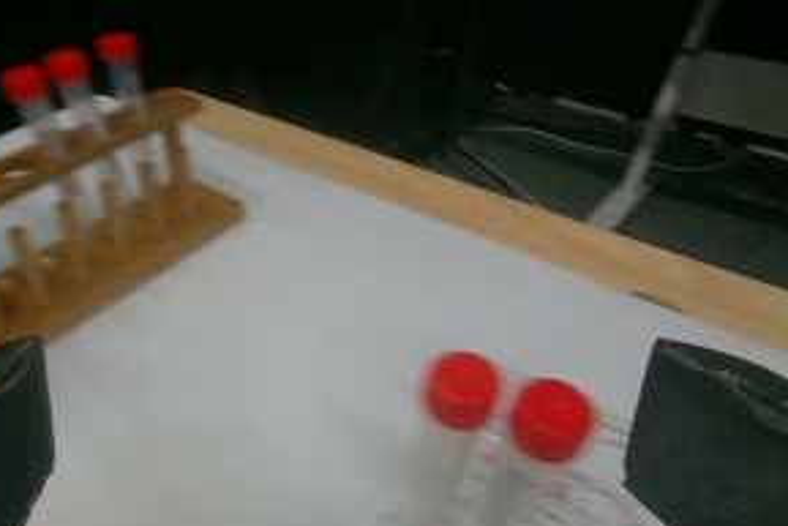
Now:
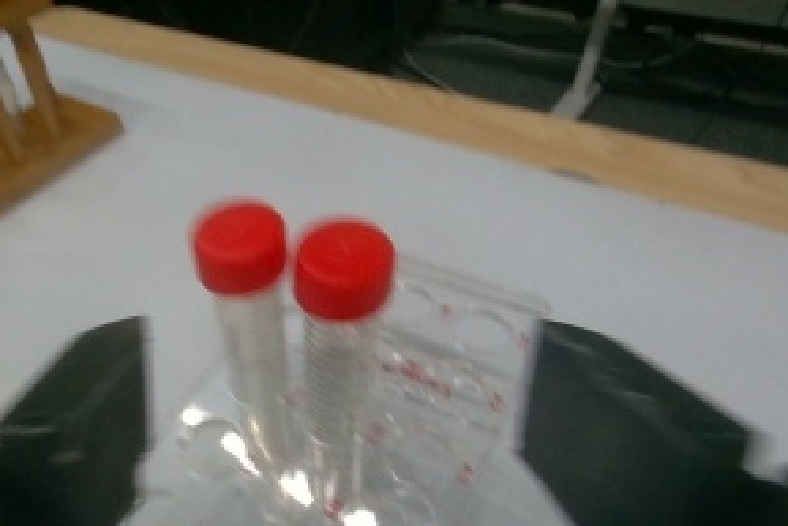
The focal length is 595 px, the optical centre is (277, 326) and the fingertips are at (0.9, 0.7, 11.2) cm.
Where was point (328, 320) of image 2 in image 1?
[540, 461]
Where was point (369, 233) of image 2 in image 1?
[575, 393]
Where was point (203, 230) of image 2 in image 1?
[436, 375]
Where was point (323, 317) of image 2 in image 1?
[536, 459]
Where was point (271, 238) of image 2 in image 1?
[488, 387]
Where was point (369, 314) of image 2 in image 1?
[572, 459]
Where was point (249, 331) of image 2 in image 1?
[452, 453]
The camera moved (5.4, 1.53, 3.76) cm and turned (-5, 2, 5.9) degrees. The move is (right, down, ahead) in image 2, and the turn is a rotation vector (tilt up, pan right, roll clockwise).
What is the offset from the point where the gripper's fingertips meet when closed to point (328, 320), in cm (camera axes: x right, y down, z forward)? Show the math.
Same point in image 1: (540, 461)
Lens distortion: small
Corrected for the turn = (540, 461) rotated by (5, -2, -5.9) degrees = (522, 380)
Shift in x = 522 - 328 = 194 px
Pixels from centre = 522 - 277 = 245 px
Depth = (focal length × move right - pixels from centre × move ahead) / shift = (595 × 5.4 - 245 × 3.76) / 194 = (3213 - 921.2) / 194 = 2291.8 / 194 = 11.8 cm
Right of the camera = (x - centre x) × depth / focal length = (328 - 277) × 11.8 / 595 = 1.0 cm
Down from the camera = (y - centre y) × depth / focal length = (320 - 326) × 11.8 / 595 = -0.1 cm
Offset = (right, down, depth) - fingertips = (1.0, -0.1, 11.8) - (0.9, 0.7, 11.2) = (0.1, -0.8, 0.6) cm
Between the fingers? maybe
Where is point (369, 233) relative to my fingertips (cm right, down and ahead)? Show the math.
Same point in image 1: (575, 393)
Lens distortion: small
Corrected for the turn = (575, 393) rotated by (5, -2, -5.9) degrees = (551, 311)
Shift in x = 551 - 369 = 182 px
Pixels from centre = 551 - 277 = 274 px
Depth = (focal length × move right - pixels from centre × move ahead) / shift = (595 × 5.4 - 274 × 3.76) / 182 = (3213 - 1030.24) / 182 = 2182.76 / 182 = 12.0 cm
Right of the camera = (x - centre x) × depth / focal length = (369 - 277) × 12.0 / 595 = 1.9 cm
Down from the camera = (y - centre y) × depth / focal length = (233 - 326) × 12.0 / 595 = -1.9 cm
Offset = (right, down, depth) - fingertips = (1.9, -1.9, 12.0) - (0.9, 0.7, 11.2) = (1.0, -2.6, 0.8) cm
Between the fingers? no
